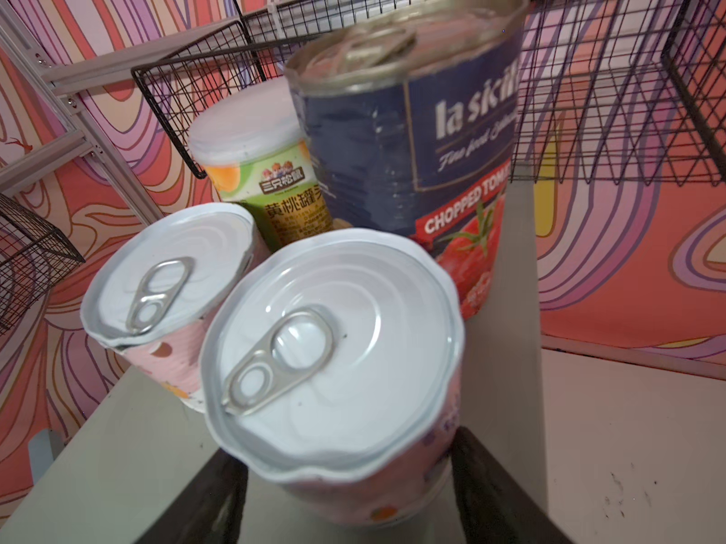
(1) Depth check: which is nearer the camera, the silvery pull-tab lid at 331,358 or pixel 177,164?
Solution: Closer: the silvery pull-tab lid at 331,358
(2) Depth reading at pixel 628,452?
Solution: 39.6 centimeters, roughly.
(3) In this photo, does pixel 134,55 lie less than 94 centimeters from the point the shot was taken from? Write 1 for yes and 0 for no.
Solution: 1
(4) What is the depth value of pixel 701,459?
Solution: 38.2 centimeters or so.
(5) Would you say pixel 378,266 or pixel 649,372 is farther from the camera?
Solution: Pixel 649,372 is more distant.
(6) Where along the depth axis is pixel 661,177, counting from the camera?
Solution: About 33.4 centimeters from the camera.
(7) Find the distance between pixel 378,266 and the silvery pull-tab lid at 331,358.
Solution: approx 3.1 centimeters
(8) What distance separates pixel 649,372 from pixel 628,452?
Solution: roughly 11.9 centimeters
